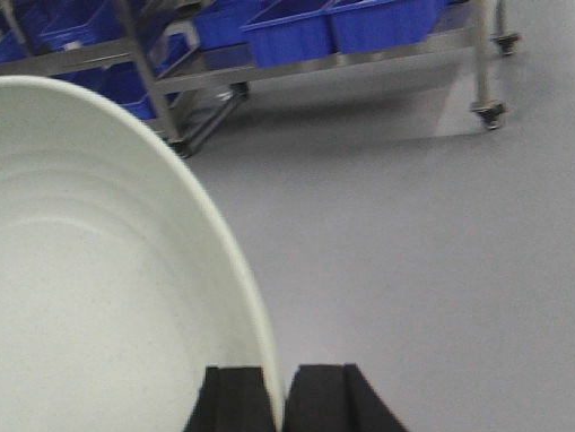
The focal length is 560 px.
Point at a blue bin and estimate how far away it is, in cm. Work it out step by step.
Position in the image: (290, 33)
Opposite edges: (248, 37), (328, 24)
Apparent size = √((328 − 248)² + (37 − 24)²) = 81 px
True size ≈ 31.5 cm
Distance from the camera = focal length × true size ÷ apparent size = 560 × 31.5 ÷ 81 = 217.8 cm
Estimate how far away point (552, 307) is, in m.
1.376
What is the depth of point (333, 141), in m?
2.343
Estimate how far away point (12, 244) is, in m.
0.176
